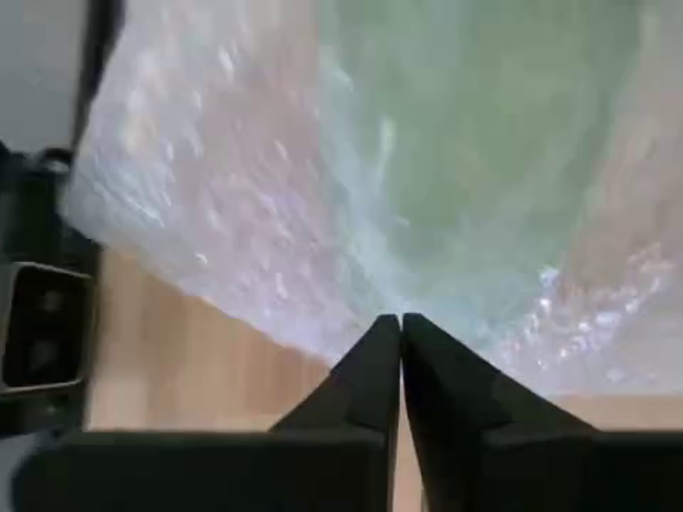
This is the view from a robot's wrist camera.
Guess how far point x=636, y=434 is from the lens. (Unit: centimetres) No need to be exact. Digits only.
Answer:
3
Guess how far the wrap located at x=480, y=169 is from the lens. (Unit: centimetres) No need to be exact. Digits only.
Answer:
19
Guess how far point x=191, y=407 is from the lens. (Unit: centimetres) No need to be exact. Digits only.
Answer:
18
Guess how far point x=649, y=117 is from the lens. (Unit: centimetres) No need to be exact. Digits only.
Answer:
19
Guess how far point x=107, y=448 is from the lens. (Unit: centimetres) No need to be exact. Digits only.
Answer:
3
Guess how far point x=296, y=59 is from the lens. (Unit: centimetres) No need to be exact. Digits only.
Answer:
21
